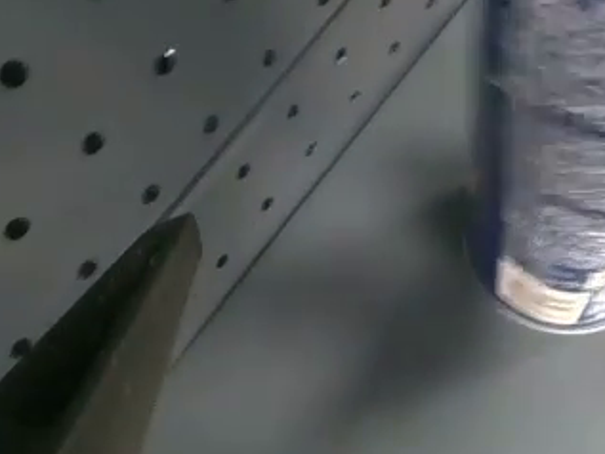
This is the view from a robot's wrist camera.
- how much further back is the point at <373, 147> compared to the point at <531, 384>
Answer in millimetres. A rough figure will do. Digits only.
= 49
- If I drew a straight line from the point at <285, 75> to the point at <392, 306>, how long would it be in millimetres? A rough figure will do. Digits only.
= 84
- Depth reading at the point at <226, 250> in millimetres? A rough figure will do. Digits only.
= 215
- From this vantage point, how far off is the point at <313, 277> in millimetres? A rough figure will do. Digits only.
= 226
- How far off is the point at <373, 147> from the point at <313, 277> in millimetres? A rough figure will do. Digits only.
= 56
- Depth of the point at <285, 75> from the viewer in millimetres? A rough figure will do. Digits only.
= 195
- distance camera the point at <392, 306>
Answer in millimetres. A rough figure will do. Digits only.
= 215
- Please report the distance between the lens and the point at <596, 367>. Answer in millimetres. A rough figure will do. Digits only.
= 191
